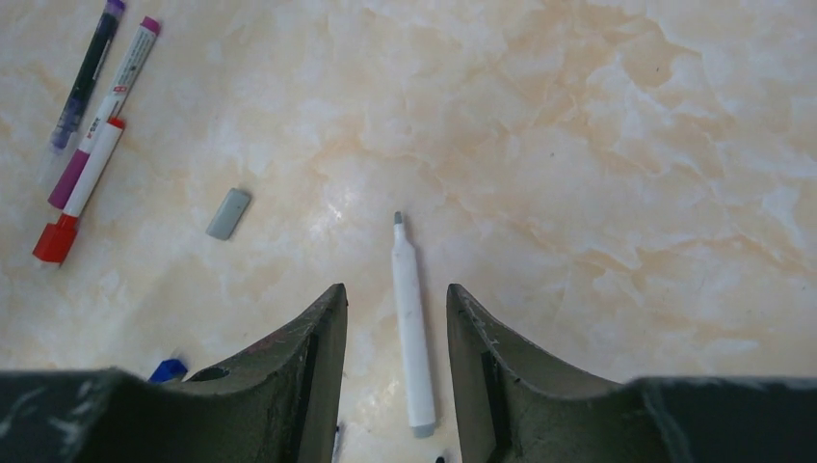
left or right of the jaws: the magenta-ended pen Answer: Left.
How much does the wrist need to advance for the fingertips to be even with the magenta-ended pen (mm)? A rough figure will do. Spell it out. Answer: One hundred eighty-seven millimetres.
